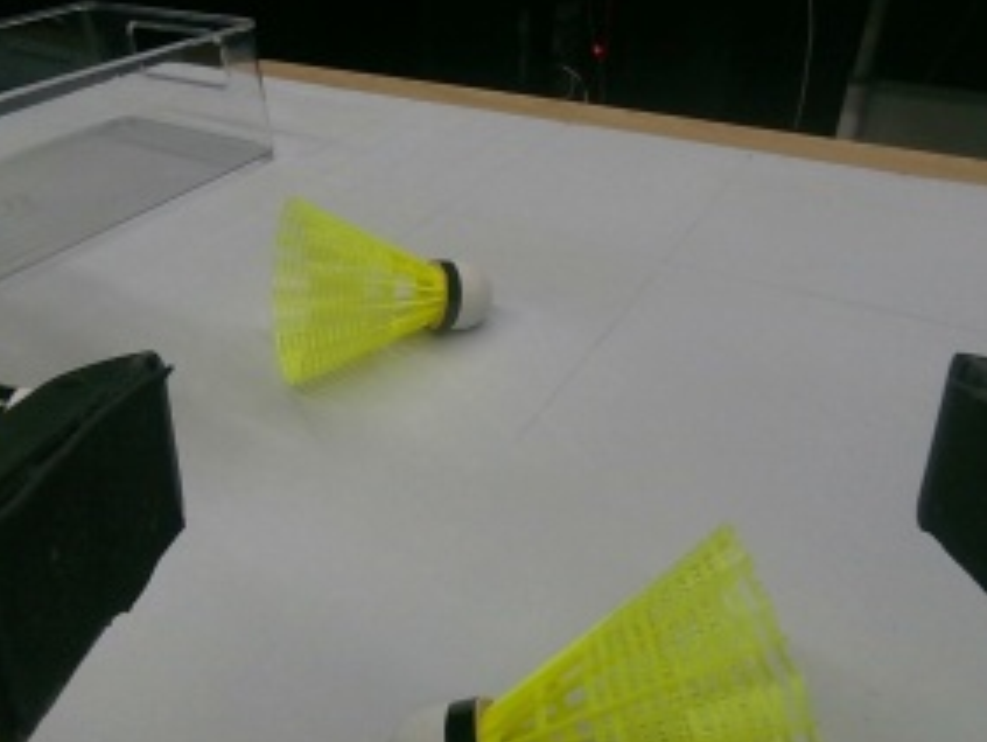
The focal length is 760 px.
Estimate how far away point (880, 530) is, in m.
0.208
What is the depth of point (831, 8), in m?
1.399
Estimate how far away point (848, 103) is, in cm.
145.9
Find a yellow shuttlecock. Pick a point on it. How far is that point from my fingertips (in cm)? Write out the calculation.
Where the fingertips would meet: pixel (545, 401), depth ≈ 11.2 cm
Yellow shuttlecock: pixel (365, 295), depth ≈ 26.1 cm
Forward = object depth − fingertip depth = 26.1 − 11.2 = 14.9 cm
Right of the fingertips ≈ -5.0 cm
Down from the fingertips ≈ -2.7 cm
Straight-line distance = √(forward² + right² + down²) = √(14.9² + (-5.0)² + (-2.7)²) = 15.9 cm
